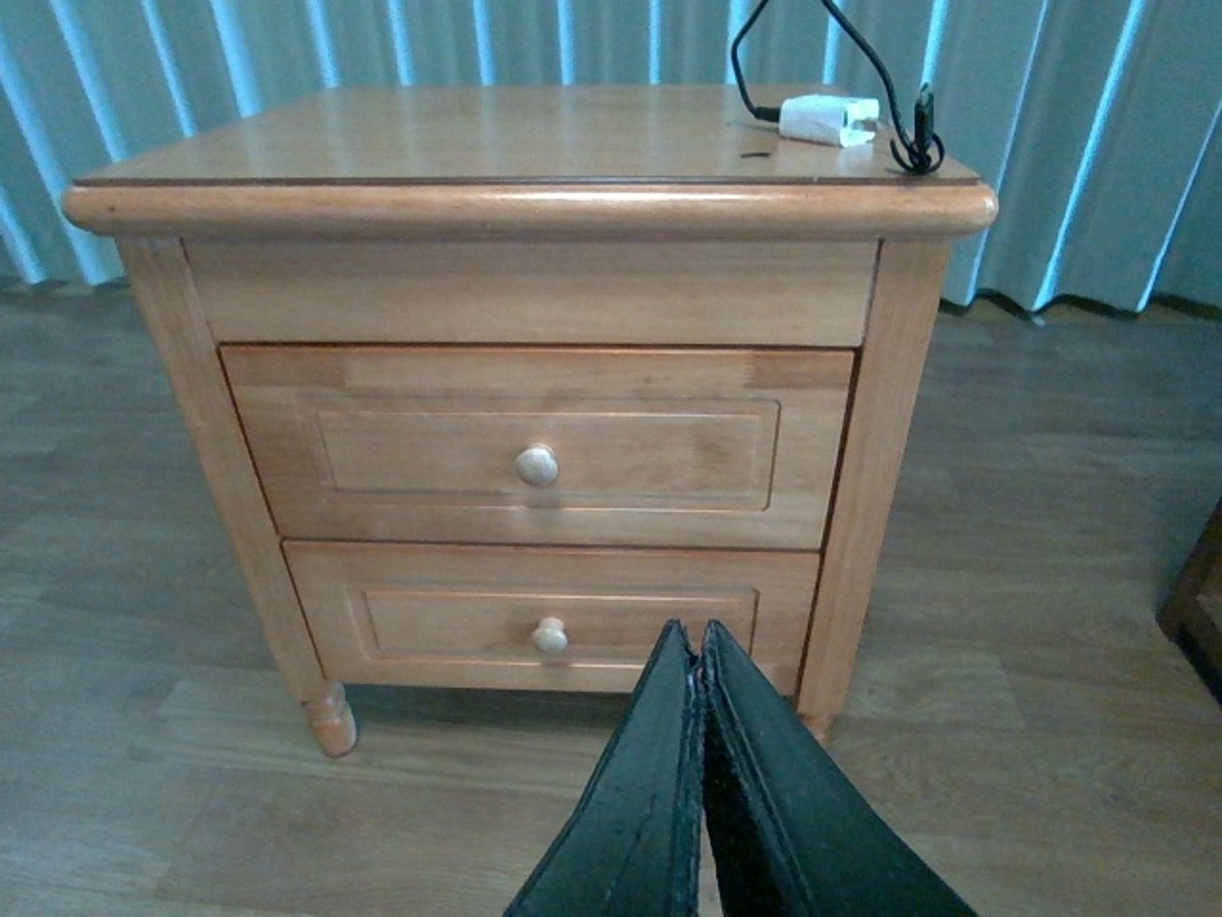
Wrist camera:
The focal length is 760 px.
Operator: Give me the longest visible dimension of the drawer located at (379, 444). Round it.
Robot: 15 inches
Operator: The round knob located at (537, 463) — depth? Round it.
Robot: 18 inches
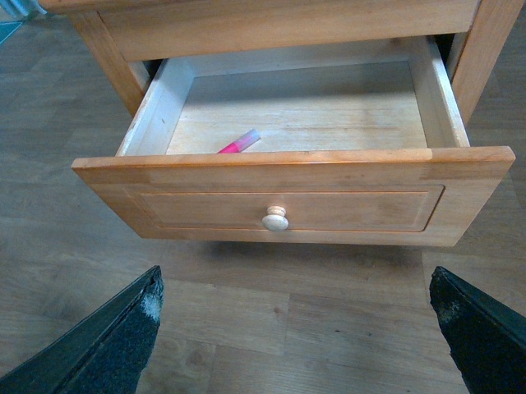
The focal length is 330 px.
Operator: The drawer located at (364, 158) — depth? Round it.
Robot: 10 inches
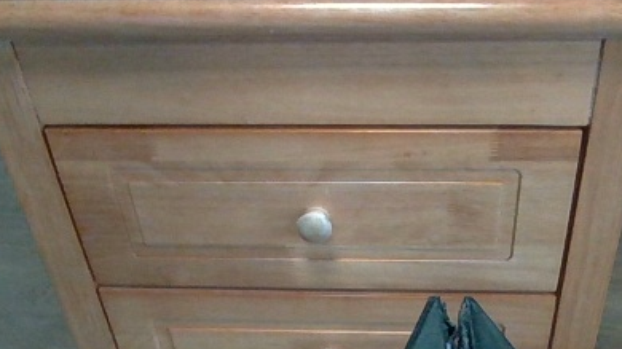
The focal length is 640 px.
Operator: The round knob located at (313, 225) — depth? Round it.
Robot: 18 inches
